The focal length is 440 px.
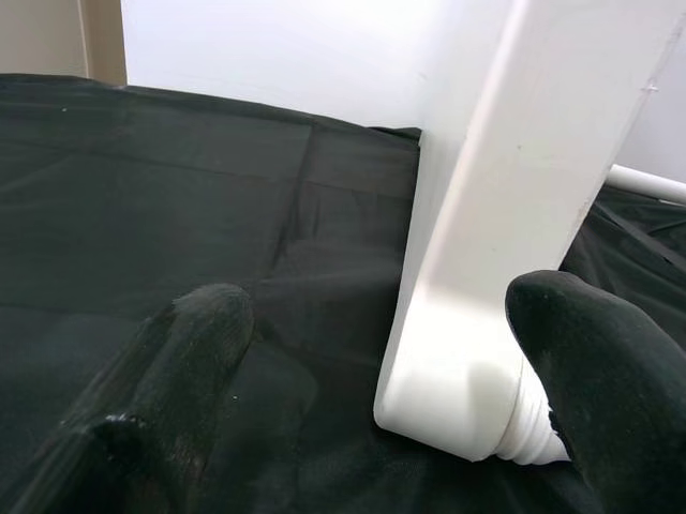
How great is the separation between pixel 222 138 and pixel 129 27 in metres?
0.276

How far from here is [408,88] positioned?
1.971ft

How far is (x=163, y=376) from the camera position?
6.4 centimetres

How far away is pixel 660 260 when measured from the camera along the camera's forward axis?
1.340 feet

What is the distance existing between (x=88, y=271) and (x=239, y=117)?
0.977 ft

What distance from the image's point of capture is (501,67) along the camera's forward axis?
0.120 metres

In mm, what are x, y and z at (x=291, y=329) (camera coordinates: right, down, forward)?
(-28, 43, 236)

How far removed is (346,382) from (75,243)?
0.681ft

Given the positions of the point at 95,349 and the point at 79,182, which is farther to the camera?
the point at 79,182

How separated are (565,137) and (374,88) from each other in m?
0.517

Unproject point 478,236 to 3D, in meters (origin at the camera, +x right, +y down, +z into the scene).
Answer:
(0.045, -0.005, 0.144)

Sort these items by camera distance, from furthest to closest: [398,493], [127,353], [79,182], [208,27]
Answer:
[208,27], [79,182], [398,493], [127,353]

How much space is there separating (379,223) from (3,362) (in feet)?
0.883

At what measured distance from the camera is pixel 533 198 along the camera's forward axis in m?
0.134

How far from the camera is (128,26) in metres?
0.587

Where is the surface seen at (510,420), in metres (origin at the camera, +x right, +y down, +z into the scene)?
(0.062, 0.063, 0.158)

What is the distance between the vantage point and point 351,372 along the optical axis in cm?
21.6

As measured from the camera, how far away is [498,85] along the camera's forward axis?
121 millimetres

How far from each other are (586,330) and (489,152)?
70 mm

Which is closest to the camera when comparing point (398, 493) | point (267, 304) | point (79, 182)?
point (398, 493)

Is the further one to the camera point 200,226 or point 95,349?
point 200,226

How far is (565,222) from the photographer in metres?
0.135

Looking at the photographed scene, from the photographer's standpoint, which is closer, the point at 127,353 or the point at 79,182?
the point at 127,353
